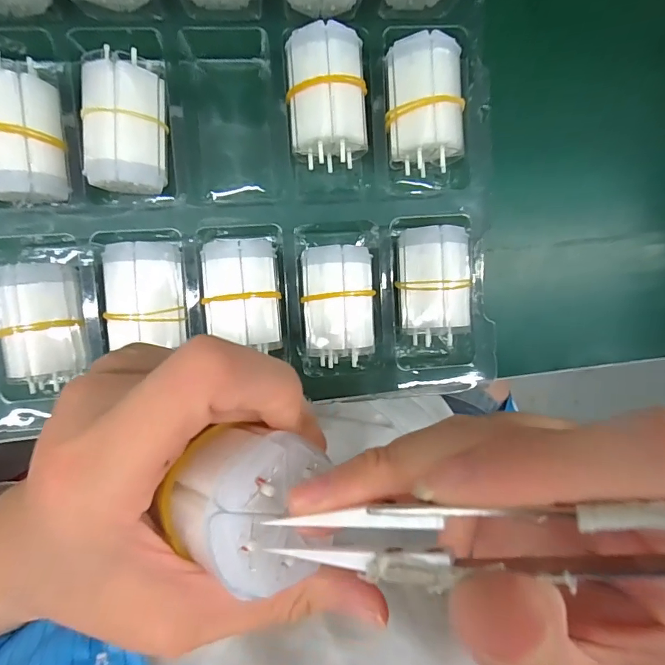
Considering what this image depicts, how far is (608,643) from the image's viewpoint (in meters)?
0.092

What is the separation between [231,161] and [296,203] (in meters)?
0.044

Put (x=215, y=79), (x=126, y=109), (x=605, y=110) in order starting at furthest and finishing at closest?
(x=605, y=110), (x=215, y=79), (x=126, y=109)

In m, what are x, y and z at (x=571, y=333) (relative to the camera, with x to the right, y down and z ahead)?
(0.197, 0.001, 0.359)

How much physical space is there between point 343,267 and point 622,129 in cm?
25.4

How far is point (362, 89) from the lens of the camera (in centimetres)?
22.8

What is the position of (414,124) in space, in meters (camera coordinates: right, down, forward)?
(0.042, -0.108, 0.226)

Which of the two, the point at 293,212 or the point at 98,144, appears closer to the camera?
the point at 98,144

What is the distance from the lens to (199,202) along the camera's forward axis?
25.3cm

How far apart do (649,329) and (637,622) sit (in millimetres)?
285

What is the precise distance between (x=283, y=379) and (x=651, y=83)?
0.358 meters

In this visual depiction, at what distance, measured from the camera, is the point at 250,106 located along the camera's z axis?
0.250 meters

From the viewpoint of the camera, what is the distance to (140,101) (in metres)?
0.215

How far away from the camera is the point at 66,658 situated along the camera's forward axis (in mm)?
144

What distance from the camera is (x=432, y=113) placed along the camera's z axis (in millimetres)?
223

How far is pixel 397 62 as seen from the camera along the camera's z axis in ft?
0.742

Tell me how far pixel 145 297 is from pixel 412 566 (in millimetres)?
187

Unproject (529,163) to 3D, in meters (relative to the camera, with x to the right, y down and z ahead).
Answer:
(0.167, -0.143, 0.369)

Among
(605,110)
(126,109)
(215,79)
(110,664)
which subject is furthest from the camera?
(605,110)

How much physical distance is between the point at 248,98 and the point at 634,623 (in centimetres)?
27.4

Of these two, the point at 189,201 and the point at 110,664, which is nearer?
the point at 110,664

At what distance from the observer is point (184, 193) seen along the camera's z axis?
25.3 cm

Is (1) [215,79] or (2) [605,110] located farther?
(2) [605,110]
